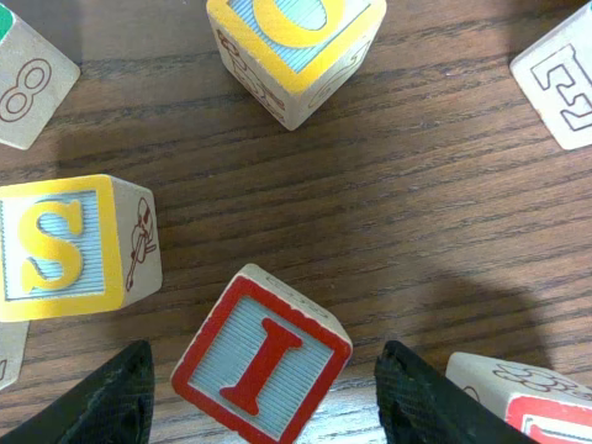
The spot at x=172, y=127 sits 114 mm from the camera.
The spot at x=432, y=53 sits 118 mm from the camera.
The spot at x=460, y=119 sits 118 mm from the camera.
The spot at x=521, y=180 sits 118 mm from the camera.
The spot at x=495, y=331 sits 116 mm from the camera.
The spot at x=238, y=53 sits 92 mm from the camera.
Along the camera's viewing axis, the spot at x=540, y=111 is 117 mm out.
